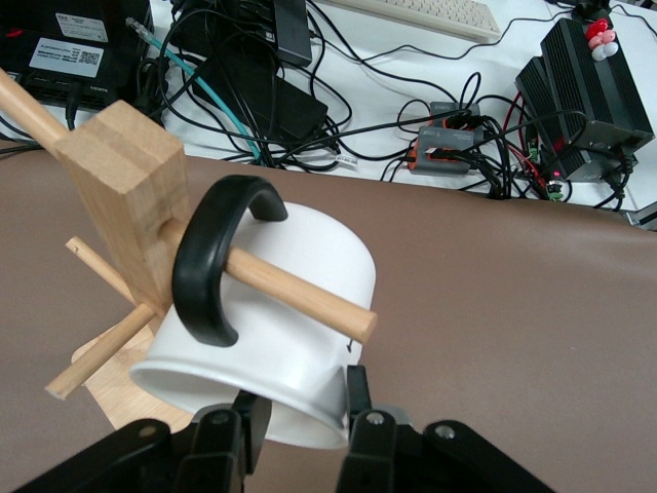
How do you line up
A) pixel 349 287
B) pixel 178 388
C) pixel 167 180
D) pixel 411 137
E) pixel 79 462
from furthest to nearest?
pixel 411 137, pixel 178 388, pixel 349 287, pixel 167 180, pixel 79 462

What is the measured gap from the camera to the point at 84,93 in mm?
487

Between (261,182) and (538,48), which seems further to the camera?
(538,48)

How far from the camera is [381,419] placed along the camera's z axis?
11.7 cm

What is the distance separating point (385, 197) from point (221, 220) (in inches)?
18.67

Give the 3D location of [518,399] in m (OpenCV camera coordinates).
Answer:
(0.230, 0.182, 0.485)

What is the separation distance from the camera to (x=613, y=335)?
56.5 centimetres

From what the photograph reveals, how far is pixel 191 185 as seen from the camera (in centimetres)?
50.3

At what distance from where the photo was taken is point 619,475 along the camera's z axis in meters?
0.475

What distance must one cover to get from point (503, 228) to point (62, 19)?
0.649 meters

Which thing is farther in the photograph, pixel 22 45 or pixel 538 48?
pixel 538 48

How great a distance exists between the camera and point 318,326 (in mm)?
144

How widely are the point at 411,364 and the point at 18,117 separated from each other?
43.1 centimetres

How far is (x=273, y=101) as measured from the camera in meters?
0.549

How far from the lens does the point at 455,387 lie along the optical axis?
47.1 centimetres

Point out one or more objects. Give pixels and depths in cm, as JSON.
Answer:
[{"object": "upright post", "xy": [123, 175], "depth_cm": 10.8}]

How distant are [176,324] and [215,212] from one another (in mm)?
52

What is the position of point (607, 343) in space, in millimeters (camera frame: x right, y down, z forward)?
(388, 131, 556)
